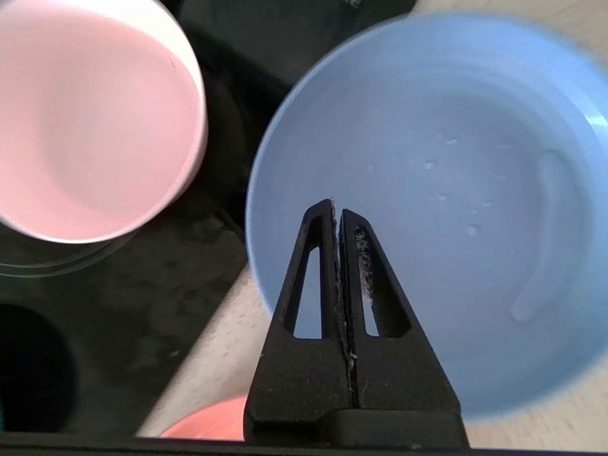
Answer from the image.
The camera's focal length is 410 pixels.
**Say which is nearer to the lens: the point at <105, 332> or the point at <175, 35>. Answer in a sentence.**
Of the point at <105, 332> and the point at <175, 35>, the shallower in depth is the point at <175, 35>.

**Estimate, in the real 3D scene, the distance from the point at <175, 35> to the point at <178, 220>. Answer in a sentence.**
In the real scene, the point at <175, 35> and the point at <178, 220> are separated by 98 mm, point to point.

**Give the depth of the point at <598, 277> relative to the camera. Answer in a sentence.**
The camera sees the point at <598, 277> at a depth of 227 mm.

**what depth is the point at <607, 19> at
Answer in a sentence.**
The point at <607, 19> sits 231 mm from the camera.

